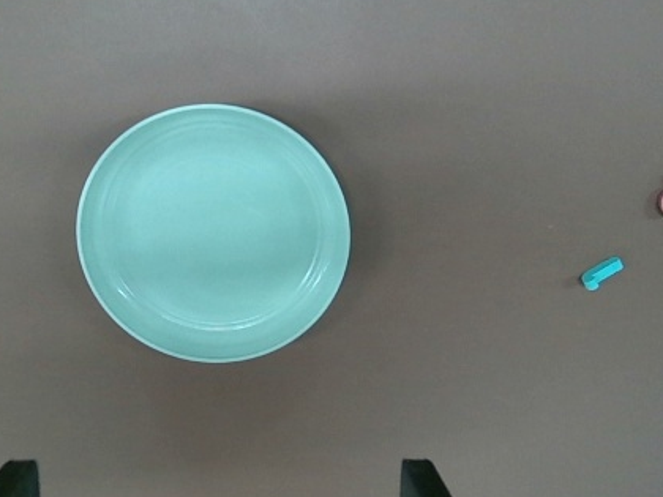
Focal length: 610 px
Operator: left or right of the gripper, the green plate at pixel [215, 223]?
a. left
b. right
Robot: a
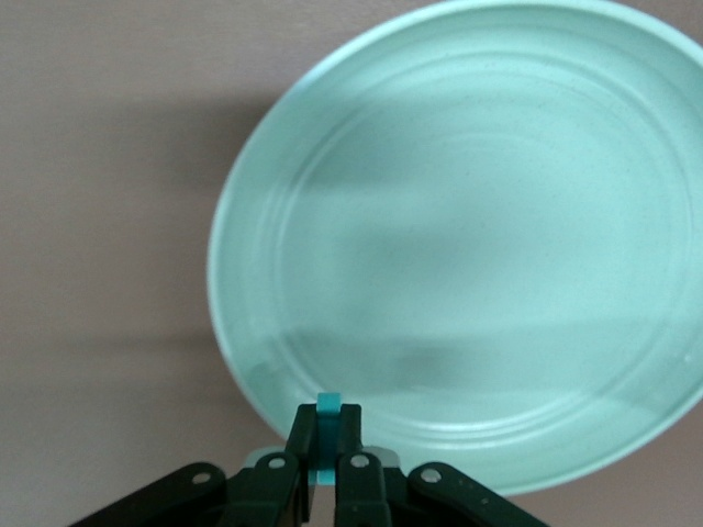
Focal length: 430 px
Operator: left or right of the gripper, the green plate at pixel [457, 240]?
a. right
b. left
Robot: a
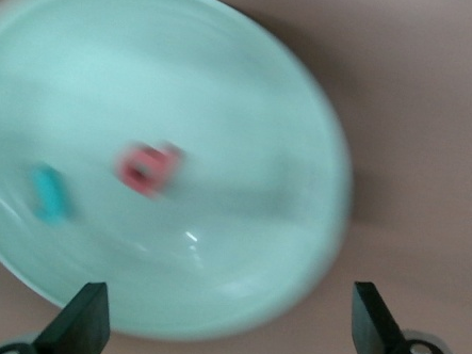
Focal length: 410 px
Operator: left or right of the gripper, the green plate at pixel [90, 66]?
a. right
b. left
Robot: b
